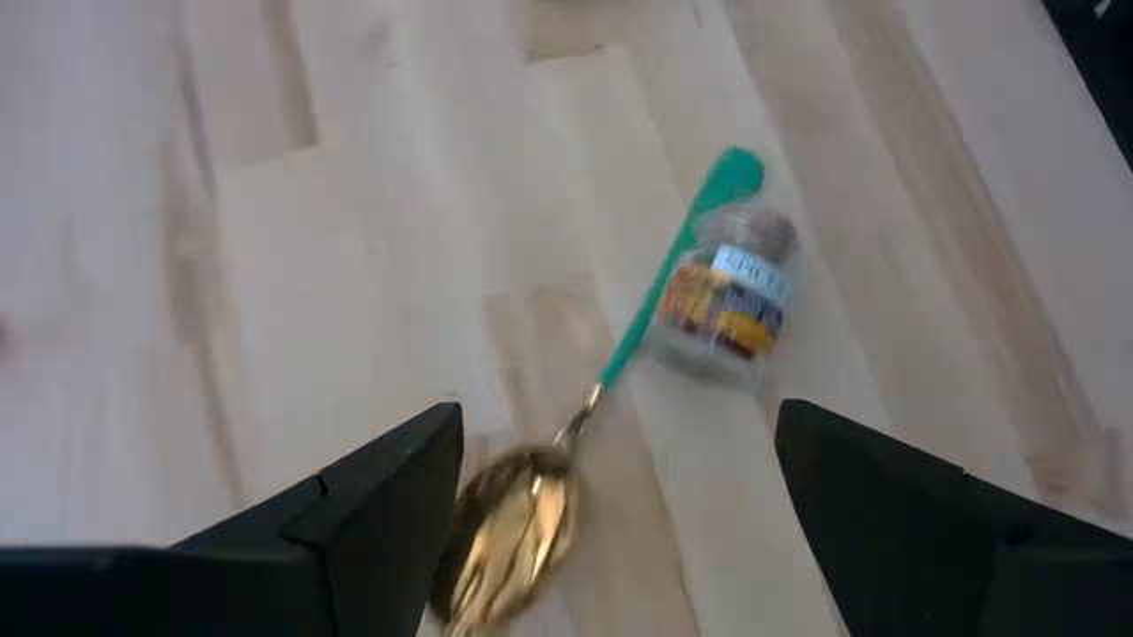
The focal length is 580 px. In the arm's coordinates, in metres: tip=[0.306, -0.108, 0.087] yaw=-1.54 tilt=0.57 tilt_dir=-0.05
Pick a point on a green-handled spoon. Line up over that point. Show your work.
Green-handled spoon: pixel (616, 363)
Where the gripper would land: (587, 437)
Error right in the image ≈ 0.012 m
Error up in the image ≈ 0.027 m
Image right, in the arm's axes = (cos(yaw), sin(yaw)) = (cos(-1.54), sin(-1.54)) = (0.031, -1.000)
Image up, in the arm's axes = (-sin(yaw), cos(yaw)) = (1.000, 0.031)
Move = error right * image right + error up * image up = 0.012 * (0.031, -1.000) + 0.027 * (1.000, 0.031) = (0.027, -0.011) m
Goal = tip + move = (0.306, -0.108) + (0.027, -0.011) = (0.333, -0.119) m
Length of the move = sqrt(0.027^2 + (-0.011)^2) = 0.029 m
Lined up before the move (within 0.02 m)? 0.029 >= 0.02, so no
